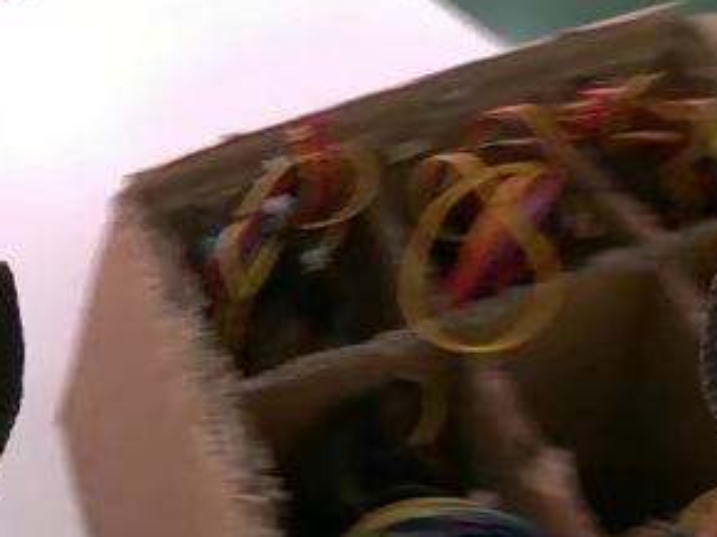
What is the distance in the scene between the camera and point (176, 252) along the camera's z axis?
0.414m

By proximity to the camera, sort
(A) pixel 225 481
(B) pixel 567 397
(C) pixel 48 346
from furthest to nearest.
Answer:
(C) pixel 48 346
(B) pixel 567 397
(A) pixel 225 481

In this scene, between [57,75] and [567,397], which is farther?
[57,75]

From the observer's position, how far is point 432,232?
15.93 inches

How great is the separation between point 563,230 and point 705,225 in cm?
5.3

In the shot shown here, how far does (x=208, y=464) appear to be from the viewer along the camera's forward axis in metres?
0.343

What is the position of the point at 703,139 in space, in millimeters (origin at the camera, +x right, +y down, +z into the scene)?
(129, -49, 411)

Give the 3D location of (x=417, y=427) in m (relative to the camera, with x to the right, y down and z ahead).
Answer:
(0.020, 0.057, 0.389)

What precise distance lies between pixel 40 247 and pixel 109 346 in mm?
366

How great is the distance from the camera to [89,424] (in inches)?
17.78

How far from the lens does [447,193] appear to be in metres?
0.398

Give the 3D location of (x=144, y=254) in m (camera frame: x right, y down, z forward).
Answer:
(-0.079, -0.005, 0.390)

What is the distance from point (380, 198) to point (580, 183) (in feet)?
0.271

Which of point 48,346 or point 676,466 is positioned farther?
point 48,346

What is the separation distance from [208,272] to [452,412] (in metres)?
0.107

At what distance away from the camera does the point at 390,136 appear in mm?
447

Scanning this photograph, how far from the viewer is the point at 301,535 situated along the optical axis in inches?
15.42

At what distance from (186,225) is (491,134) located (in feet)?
0.405

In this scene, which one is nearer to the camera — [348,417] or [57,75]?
[348,417]

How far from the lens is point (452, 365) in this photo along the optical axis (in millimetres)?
375

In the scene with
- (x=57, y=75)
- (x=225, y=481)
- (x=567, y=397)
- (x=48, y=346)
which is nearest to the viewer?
(x=225, y=481)

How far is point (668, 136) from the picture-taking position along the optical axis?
16.19 inches

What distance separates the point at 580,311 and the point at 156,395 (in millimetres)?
156
